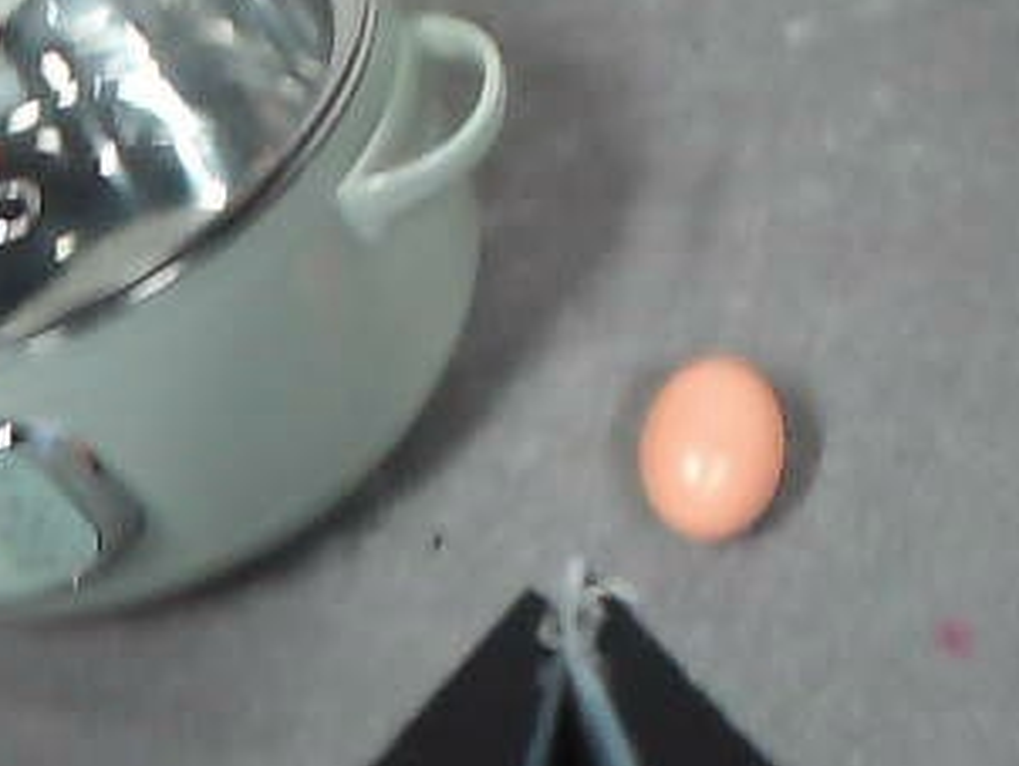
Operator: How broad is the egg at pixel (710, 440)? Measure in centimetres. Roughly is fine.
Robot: 4
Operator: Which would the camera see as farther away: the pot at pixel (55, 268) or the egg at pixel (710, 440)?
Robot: pot
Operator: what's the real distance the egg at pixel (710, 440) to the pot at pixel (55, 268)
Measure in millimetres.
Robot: 243
